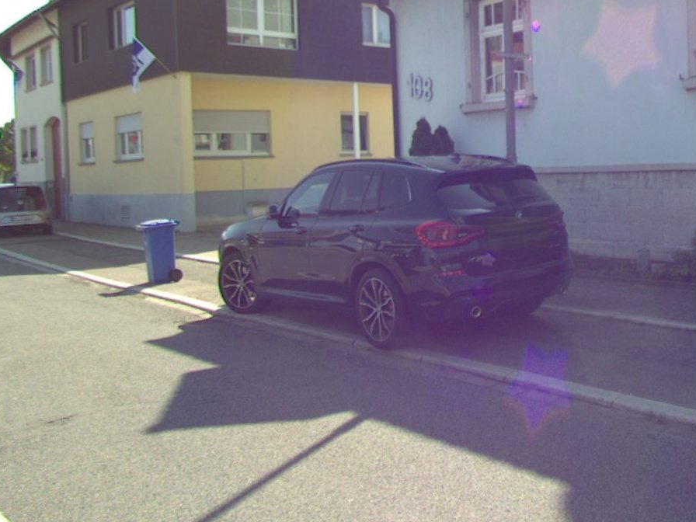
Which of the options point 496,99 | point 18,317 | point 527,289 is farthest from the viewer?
point 496,99

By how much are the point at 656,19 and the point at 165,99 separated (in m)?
15.5

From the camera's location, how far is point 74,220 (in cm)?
2881

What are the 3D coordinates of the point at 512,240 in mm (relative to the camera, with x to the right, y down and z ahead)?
(1412, -164, 6555)

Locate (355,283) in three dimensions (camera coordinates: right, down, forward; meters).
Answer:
(0.09, 0.20, 7.22)

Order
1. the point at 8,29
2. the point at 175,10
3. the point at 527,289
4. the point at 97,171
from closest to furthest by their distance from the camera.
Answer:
the point at 527,289 → the point at 175,10 → the point at 97,171 → the point at 8,29

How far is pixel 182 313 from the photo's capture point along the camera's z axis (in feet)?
33.2

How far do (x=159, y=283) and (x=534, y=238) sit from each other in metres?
7.35

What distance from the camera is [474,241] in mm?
6455

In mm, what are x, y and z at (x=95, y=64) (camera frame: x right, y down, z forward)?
(-7803, -6096, 25919)

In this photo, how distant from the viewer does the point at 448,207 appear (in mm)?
6544

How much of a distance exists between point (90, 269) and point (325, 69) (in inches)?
404

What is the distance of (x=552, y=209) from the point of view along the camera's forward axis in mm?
6652

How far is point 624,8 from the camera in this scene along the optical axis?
953cm

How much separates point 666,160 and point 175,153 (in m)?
15.0

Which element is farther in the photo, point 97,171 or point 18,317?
point 97,171

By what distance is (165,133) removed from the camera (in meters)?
22.0

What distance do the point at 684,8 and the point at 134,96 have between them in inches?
712

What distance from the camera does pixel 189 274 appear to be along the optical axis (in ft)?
44.6

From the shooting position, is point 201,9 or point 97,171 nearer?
point 201,9

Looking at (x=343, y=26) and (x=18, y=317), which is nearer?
(x=18, y=317)

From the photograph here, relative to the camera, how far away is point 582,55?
1017 cm

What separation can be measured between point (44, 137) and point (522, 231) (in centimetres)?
2857
